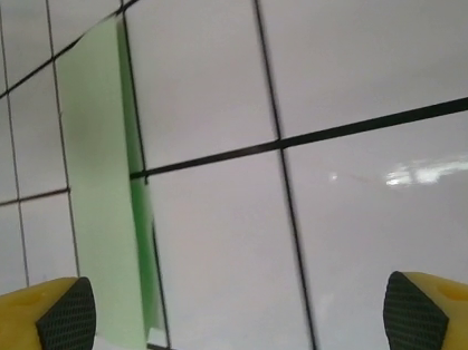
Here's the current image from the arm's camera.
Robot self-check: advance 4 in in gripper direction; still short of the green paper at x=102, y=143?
Yes.
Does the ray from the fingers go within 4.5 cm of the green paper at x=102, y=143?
No.
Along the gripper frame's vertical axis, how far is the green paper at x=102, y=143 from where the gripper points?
2.3 in down.
